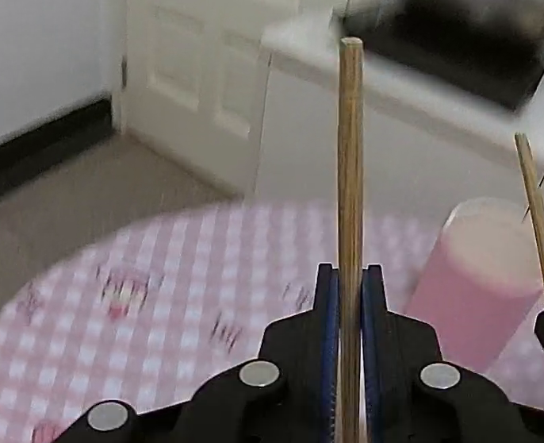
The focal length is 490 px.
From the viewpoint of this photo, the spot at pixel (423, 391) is 74 mm away.
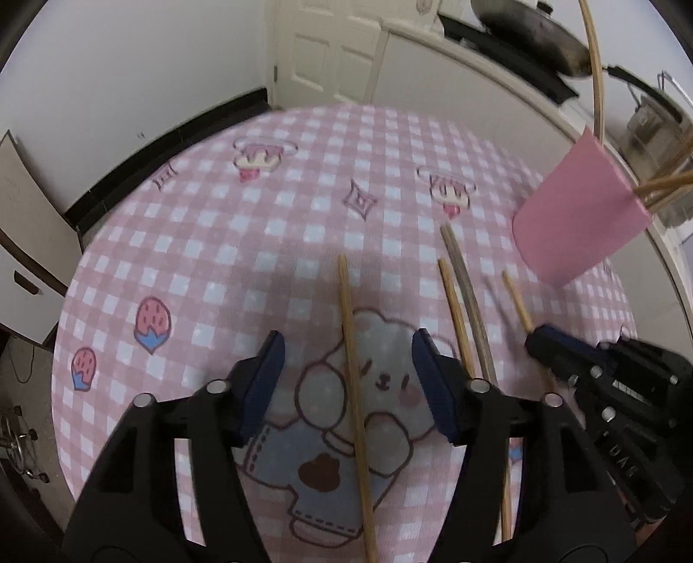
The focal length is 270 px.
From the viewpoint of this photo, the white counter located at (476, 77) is 300 mm away.
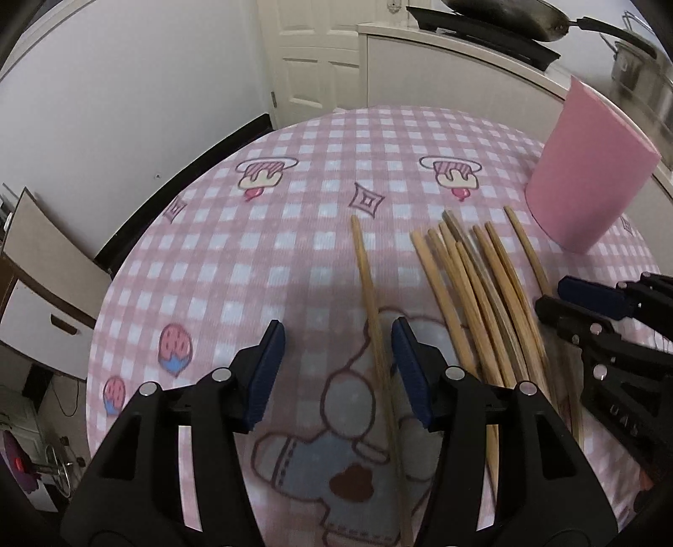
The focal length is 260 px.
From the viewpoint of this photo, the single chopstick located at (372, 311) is 130 mm away.
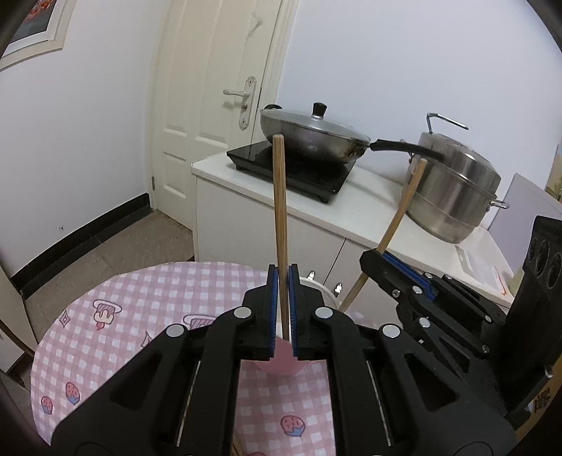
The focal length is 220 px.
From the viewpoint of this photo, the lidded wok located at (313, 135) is 459 mm away.
